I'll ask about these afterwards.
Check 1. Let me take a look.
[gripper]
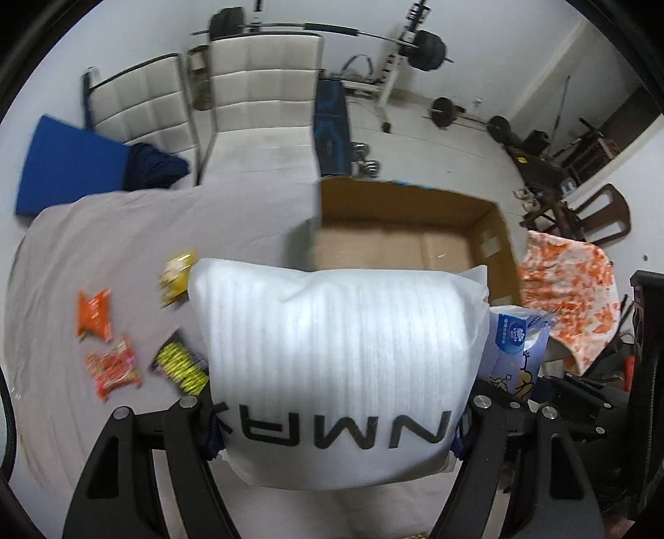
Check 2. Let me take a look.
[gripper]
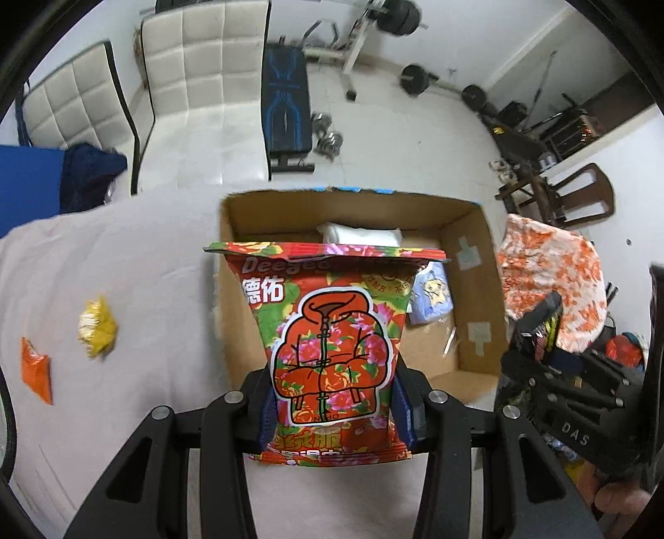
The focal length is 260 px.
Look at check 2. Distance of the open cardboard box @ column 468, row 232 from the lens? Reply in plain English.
That's 338 millimetres.
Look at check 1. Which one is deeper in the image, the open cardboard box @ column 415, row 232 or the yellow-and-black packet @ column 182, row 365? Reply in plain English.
I think the open cardboard box.
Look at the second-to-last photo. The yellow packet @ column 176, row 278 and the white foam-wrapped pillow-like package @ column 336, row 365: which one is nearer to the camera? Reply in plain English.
The white foam-wrapped pillow-like package sits closer.
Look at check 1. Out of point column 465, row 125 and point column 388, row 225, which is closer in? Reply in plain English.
Point column 388, row 225 is nearer.
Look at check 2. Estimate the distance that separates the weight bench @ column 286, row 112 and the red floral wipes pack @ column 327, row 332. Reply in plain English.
I'd say 1342 millimetres.
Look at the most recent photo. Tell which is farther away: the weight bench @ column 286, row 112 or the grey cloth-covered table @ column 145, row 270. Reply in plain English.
The weight bench, by depth.
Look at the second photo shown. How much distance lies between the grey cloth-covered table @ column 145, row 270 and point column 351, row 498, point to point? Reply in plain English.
It's about 446 millimetres.
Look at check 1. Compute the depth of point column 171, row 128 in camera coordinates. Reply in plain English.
Estimated at 678 millimetres.
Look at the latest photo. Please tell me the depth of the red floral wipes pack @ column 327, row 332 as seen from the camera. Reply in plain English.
Roughly 93 millimetres from the viewpoint.
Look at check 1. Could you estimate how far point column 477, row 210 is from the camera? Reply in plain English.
Approximately 410 millimetres.
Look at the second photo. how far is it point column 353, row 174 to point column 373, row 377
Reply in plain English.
Approximately 1308 millimetres.
